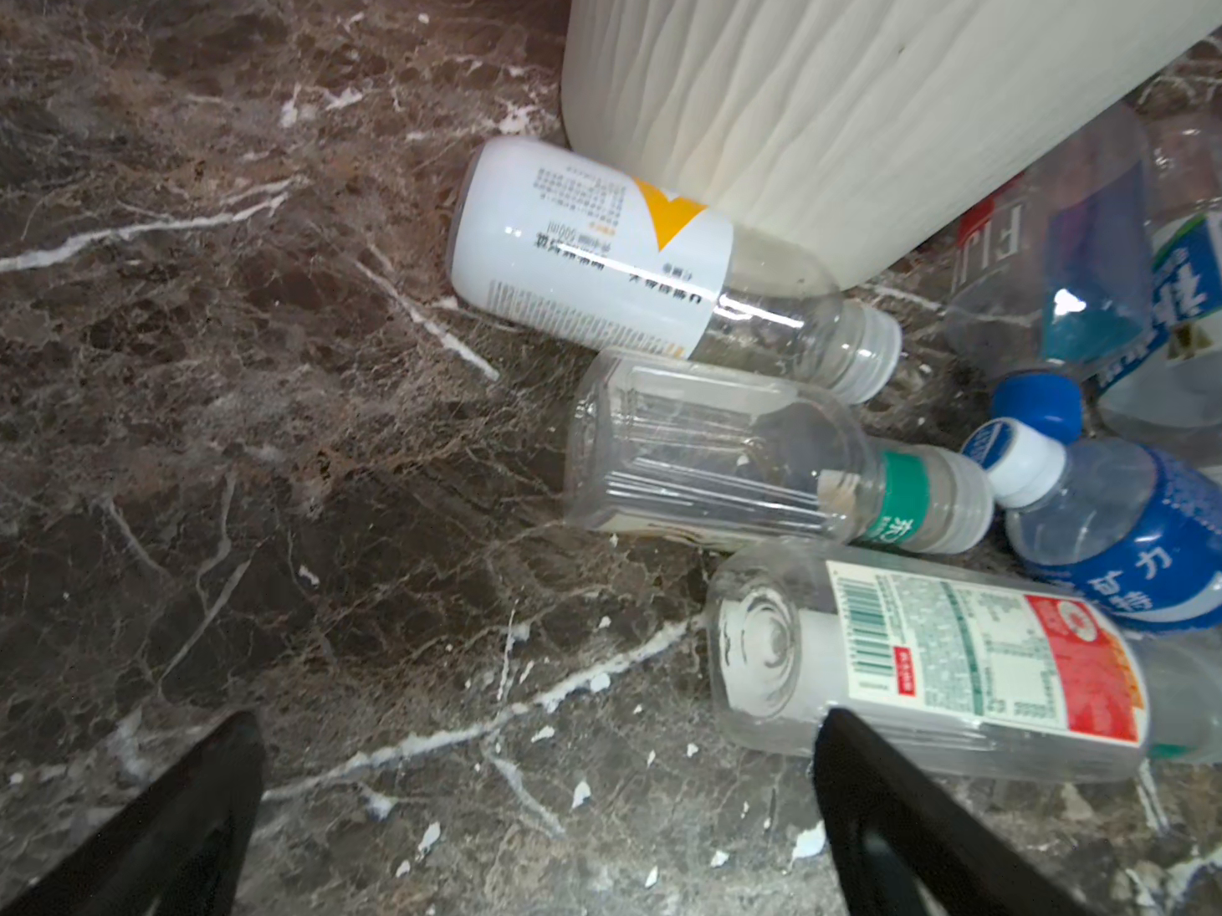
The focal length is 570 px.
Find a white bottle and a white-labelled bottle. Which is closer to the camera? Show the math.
White bottle: at (982, 667), depth ~ 17.3 cm
White-labelled bottle: at (609, 263), depth ~ 20.8 cm
Compare the depths: 17.3 < 20.8
Answer: white bottle
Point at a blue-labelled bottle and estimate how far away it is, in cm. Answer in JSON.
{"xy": [1049, 304], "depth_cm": 24.9}
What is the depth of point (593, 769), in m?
0.210
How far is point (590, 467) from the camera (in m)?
0.197
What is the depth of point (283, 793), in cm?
19.4
